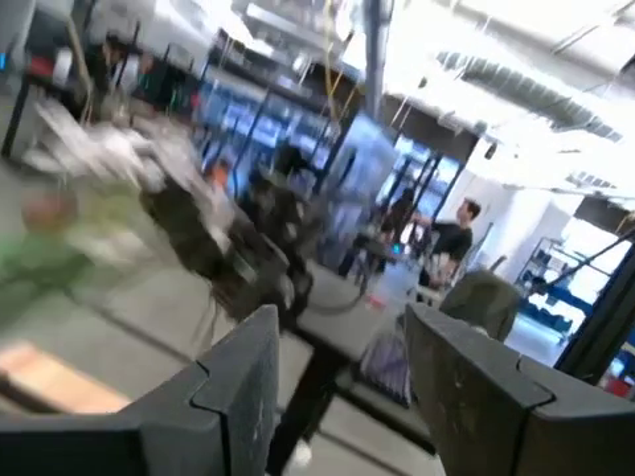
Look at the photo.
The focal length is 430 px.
Question: Which has more distance from the camera: the point at x=414, y=333 or the point at x=398, y=405? Use a full sentence.
Answer: Between the point at x=398, y=405 and the point at x=414, y=333, the one lying at greater depth is the point at x=398, y=405.

Question: Okay, the point at x=289, y=151 versus the point at x=196, y=299: which one's closer to the camera? Use a full sentence.
Answer: In this photo, of the point at x=289, y=151 and the point at x=196, y=299, the one closer to the camera is the point at x=289, y=151.

Question: Could you check which is nearer to the camera, the point at x=199, y=205 or the point at x=606, y=208? Use a full sentence.
Answer: Comparing how far the point at x=199, y=205 and the point at x=606, y=208 are from the camera, the nearer is the point at x=199, y=205.

Question: At what distance from the camera does the point at x=355, y=319 appear? Use a full sentence.
Answer: From the viewpoint of this photo, the point at x=355, y=319 is 133.2 cm away.

Question: What's the length of the vector from the point at x=414, y=333 to the point at x=289, y=151? Use a full sentence.
Answer: The vector from the point at x=414, y=333 to the point at x=289, y=151 has a length of 111.9 cm.

